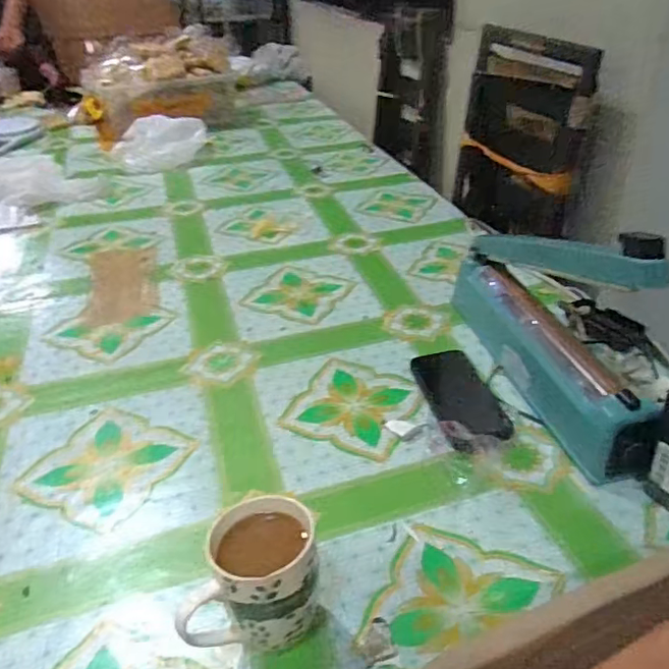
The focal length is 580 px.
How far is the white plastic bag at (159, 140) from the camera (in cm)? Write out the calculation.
Opposite edges: (116, 143), (206, 143)
Real size ≈ 23.6 cm
Size in pixels = 206 - 116 = 90 px
Distance = focal length * real size / size in pixels = 580 * 23.6 / 90 = 152.1 cm
